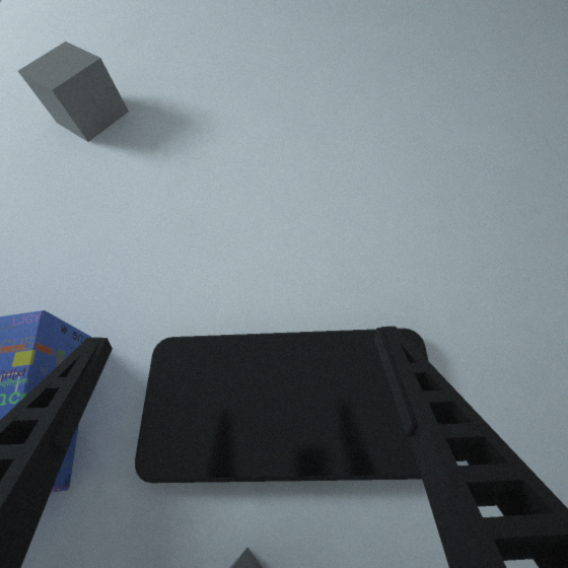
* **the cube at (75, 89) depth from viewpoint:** 11 in
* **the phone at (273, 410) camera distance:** 7 in
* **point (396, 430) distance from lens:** 7 in
